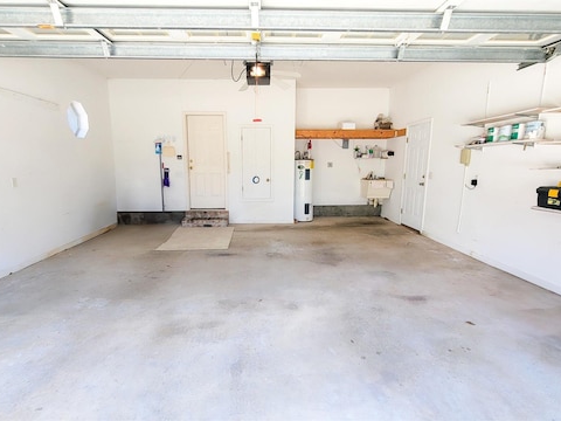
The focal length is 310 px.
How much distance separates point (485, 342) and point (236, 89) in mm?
5775

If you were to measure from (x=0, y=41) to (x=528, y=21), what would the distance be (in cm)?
482

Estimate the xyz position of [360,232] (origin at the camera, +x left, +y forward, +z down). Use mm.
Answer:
(-1521, 6088, 416)

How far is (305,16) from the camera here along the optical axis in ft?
8.26

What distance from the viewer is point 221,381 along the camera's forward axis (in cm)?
195

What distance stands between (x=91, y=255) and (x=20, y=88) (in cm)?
237

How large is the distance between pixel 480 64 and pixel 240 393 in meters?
4.94

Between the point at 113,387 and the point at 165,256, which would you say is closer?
the point at 113,387

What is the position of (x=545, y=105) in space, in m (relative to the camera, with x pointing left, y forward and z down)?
(-2.86, 3.53, -1.14)

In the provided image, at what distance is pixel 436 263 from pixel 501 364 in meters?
2.18

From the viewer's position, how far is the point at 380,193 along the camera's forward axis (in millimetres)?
7122

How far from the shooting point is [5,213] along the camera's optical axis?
3575 mm

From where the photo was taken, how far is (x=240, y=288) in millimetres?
3389

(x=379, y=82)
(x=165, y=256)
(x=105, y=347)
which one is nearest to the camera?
(x=105, y=347)

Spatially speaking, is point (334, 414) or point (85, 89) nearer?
point (334, 414)

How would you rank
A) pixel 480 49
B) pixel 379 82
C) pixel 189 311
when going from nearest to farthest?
1. pixel 189 311
2. pixel 480 49
3. pixel 379 82

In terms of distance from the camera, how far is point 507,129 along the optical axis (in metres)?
3.78

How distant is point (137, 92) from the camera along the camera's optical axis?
6.26 m

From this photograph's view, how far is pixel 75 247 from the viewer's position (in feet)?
15.9

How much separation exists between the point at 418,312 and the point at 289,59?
2812 mm

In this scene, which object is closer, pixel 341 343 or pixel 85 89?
pixel 341 343

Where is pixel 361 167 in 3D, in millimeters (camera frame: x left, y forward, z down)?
(-1904, 7512, -1017)

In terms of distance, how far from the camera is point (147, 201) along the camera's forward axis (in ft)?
21.7
